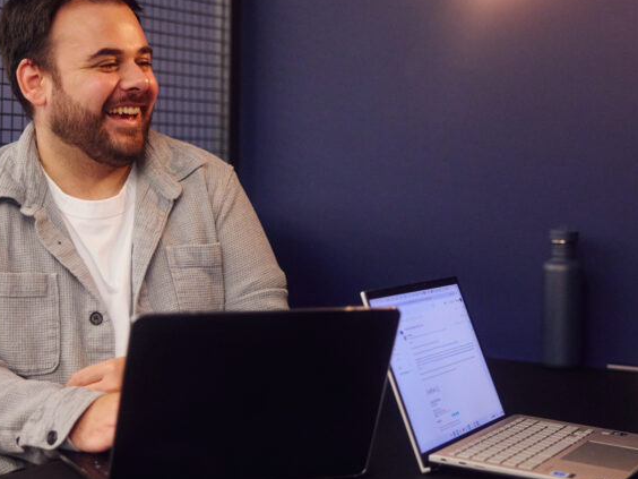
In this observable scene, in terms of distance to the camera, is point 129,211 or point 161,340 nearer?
point 161,340

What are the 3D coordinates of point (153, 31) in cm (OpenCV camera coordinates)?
(-45, -56, 257)

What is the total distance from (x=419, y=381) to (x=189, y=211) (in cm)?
76

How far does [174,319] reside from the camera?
0.98 meters

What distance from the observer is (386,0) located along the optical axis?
2498 mm

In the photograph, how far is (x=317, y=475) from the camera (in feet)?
3.86

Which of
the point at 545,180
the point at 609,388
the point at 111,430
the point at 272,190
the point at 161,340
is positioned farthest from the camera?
the point at 272,190

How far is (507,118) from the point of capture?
7.65 ft

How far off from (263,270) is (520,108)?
79cm

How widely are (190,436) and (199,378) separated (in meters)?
0.08

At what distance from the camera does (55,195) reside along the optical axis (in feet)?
5.93

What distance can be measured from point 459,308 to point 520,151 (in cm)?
91

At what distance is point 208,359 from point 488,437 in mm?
541

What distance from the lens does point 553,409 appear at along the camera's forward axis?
170cm

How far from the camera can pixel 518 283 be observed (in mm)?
2342

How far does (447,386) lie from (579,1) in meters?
1.20

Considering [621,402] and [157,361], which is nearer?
[157,361]

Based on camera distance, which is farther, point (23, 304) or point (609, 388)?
point (609, 388)

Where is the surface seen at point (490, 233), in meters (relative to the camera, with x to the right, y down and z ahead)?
(0.42, -0.01, 2.37)

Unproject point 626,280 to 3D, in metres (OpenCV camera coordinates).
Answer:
(0.69, 0.09, 2.18)

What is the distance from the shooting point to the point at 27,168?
1.76m

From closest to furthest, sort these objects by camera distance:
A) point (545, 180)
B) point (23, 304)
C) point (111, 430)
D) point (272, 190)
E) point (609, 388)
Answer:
point (111, 430) → point (23, 304) → point (609, 388) → point (545, 180) → point (272, 190)

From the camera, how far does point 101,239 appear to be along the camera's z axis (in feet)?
5.96
